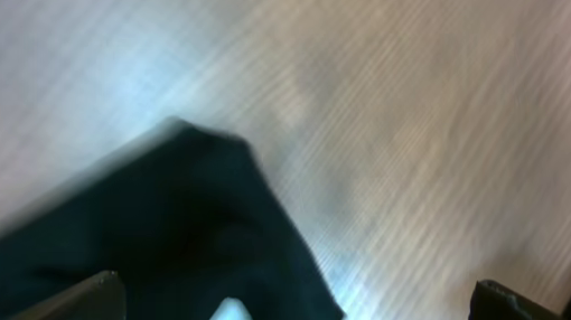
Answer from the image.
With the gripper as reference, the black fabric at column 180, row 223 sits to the left.
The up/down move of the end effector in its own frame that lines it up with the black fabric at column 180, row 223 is 6.7 cm down.
